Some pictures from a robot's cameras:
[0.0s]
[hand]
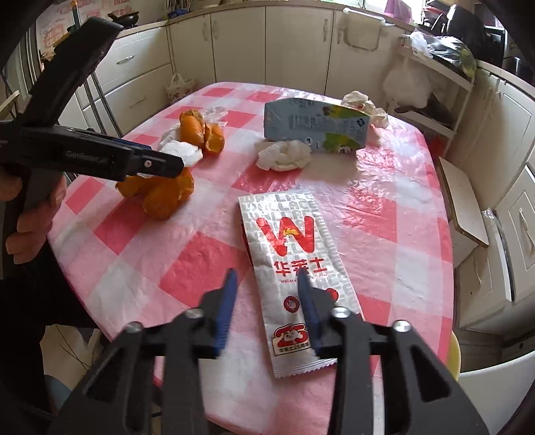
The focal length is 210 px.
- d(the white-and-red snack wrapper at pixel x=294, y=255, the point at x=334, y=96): 113.8 centimetres
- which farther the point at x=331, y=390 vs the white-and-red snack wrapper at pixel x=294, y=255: The white-and-red snack wrapper at pixel x=294, y=255
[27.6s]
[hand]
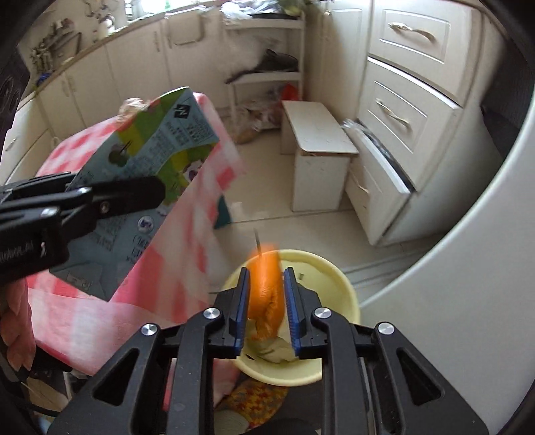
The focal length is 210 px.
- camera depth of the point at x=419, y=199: 38.2 centimetres
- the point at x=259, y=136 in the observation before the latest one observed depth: 25.5 centimetres
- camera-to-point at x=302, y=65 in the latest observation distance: 74.1 centimetres
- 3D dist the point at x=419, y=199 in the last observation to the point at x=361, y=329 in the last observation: 45.3 centimetres
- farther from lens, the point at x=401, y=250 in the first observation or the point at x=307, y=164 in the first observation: The point at x=307, y=164 in the first observation
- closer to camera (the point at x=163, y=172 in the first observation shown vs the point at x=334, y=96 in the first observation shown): The point at x=163, y=172 in the first observation shown
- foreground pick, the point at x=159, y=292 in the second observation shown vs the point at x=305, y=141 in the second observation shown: The point at x=159, y=292 in the second observation shown
